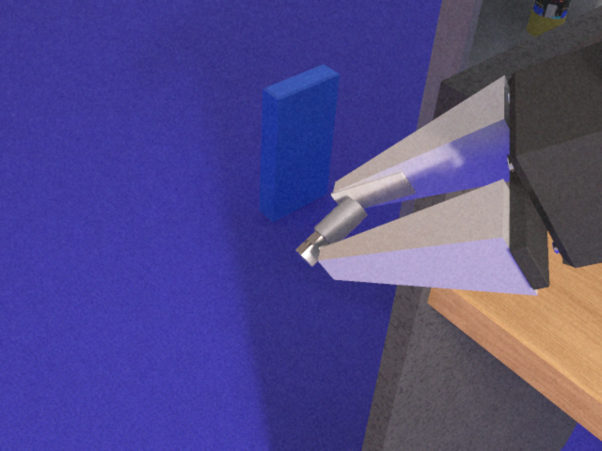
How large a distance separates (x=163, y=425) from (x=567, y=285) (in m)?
0.986

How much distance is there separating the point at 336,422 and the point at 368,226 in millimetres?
539

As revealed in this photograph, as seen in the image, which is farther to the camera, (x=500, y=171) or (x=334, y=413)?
(x=334, y=413)

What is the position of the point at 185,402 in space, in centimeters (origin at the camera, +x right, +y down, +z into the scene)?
(-21.1, 32.5, 134.8)

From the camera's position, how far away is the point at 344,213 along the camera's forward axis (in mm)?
306

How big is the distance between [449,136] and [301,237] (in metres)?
1.407

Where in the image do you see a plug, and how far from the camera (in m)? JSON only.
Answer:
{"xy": [332, 229], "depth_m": 0.305}

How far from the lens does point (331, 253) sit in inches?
11.40

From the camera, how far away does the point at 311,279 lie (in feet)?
5.233

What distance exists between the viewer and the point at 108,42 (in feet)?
7.522

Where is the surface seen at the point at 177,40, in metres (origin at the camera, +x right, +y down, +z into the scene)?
(-0.391, -0.584, 2.327)

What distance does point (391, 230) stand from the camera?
27.3cm

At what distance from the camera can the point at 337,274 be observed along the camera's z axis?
295 mm

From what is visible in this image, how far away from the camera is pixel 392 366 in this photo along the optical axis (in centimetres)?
54.3

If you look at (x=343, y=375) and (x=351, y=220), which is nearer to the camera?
(x=351, y=220)

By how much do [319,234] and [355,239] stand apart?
26mm

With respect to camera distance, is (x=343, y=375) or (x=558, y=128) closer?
(x=558, y=128)

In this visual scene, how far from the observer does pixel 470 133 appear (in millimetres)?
280
